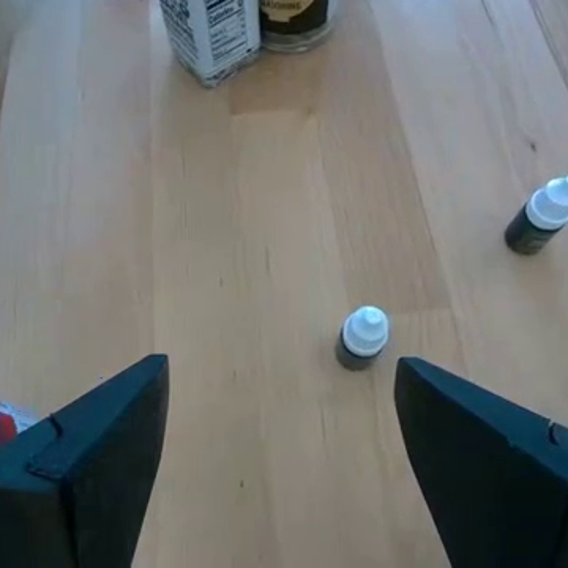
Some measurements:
If this picture were rotated 180 degrees, would the ribbed white cap near <366, 325> end up to the left or right of the tiny white-capped bottle near <546, 213>?
=> Right
A bar sliding in from the left side of the image would reach which one last, the tiny white-capped bottle near <546, 213> or the ribbed white cap near <366, 325>?
=> The tiny white-capped bottle
Rotating the picture 90 degrees counterclockwise, which would sit farther right, the ribbed white cap near <366, 325> or the tiny white-capped bottle near <546, 213>?
=> The ribbed white cap
